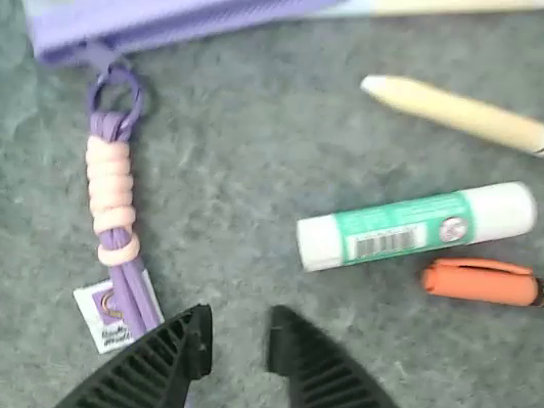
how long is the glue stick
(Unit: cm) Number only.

8.7

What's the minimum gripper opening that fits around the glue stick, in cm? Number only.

1.9

